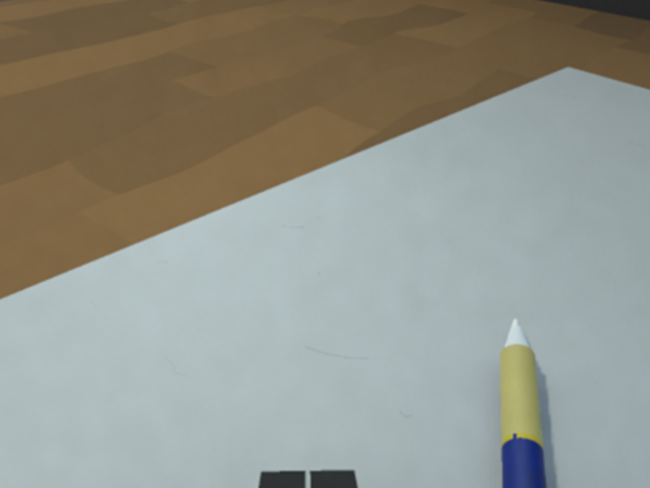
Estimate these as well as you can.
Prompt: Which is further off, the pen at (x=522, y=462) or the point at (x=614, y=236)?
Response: point at (x=614, y=236)

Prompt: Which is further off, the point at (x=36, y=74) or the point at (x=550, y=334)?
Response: point at (x=36, y=74)

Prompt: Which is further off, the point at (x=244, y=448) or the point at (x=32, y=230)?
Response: point at (x=32, y=230)

